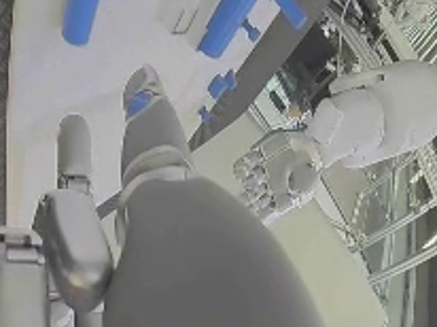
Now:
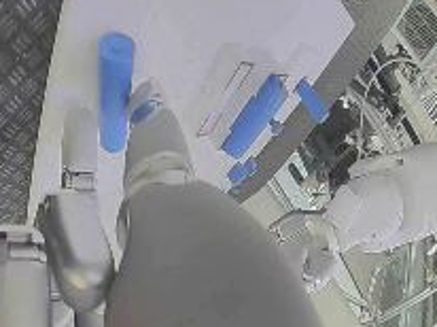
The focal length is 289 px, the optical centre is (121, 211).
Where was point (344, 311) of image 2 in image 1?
[330, 236]
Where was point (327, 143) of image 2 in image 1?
[308, 70]
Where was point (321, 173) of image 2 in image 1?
[303, 101]
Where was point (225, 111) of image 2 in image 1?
[201, 7]
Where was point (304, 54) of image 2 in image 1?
out of view
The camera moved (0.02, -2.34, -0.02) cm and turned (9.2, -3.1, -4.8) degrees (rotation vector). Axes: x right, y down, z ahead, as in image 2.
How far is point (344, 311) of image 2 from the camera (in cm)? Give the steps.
Match in image 1: (330, 236)
Lens distortion: too large to triangulate
Depth by eye ≈ 104.5 cm
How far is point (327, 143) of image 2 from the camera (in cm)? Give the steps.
Match in image 1: (308, 70)
Lens distortion: too large to triangulate
Depth by eye ≈ 140.6 cm
